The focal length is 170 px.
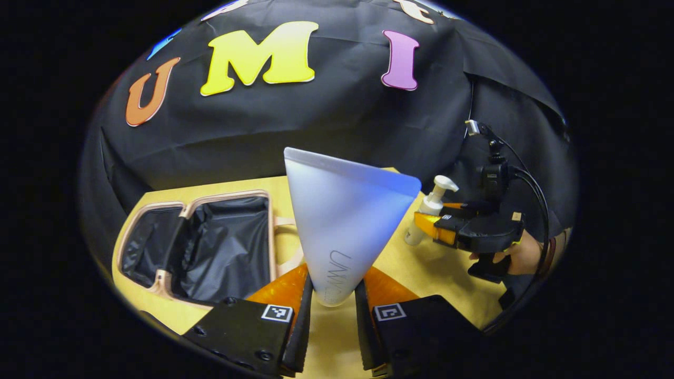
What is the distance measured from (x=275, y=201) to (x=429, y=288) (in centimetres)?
44.9

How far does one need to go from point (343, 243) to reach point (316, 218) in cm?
1.7

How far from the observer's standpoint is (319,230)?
68 millimetres

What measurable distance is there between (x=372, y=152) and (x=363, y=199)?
0.565m

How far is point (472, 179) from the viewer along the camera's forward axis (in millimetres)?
578

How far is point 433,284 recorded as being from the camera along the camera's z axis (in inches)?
9.85

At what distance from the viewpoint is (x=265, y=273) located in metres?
0.252

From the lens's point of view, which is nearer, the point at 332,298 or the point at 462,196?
the point at 332,298

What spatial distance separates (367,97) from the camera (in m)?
0.446

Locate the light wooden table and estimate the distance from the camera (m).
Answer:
(410, 268), 0.288 m

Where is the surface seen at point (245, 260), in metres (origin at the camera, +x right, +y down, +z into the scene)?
(-0.182, 0.157, 0.272)

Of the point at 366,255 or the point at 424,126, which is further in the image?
the point at 424,126

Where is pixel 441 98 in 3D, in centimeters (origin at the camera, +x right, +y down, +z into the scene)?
(42.1, -42.1, 46.8)

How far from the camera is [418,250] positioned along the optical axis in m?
0.325

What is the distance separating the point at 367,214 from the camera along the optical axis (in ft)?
0.185

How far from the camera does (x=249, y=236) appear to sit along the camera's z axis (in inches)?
12.70

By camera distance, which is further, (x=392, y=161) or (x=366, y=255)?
(x=392, y=161)

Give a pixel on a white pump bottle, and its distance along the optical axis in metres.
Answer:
(429, 210), 0.262 metres

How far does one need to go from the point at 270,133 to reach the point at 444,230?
0.506 m

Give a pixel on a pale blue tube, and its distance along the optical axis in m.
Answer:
(345, 221), 0.060 m

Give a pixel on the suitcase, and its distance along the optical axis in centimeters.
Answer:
(211,247), 27.8 centimeters
